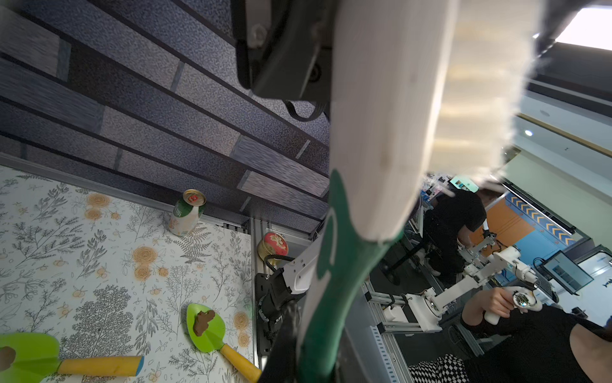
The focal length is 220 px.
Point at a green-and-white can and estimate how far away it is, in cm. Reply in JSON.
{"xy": [188, 210], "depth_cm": 53.3}
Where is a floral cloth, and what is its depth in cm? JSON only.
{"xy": [96, 269], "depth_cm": 42.7}
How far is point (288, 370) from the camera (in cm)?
6.3
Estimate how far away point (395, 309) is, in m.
0.922
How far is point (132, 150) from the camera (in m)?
0.558
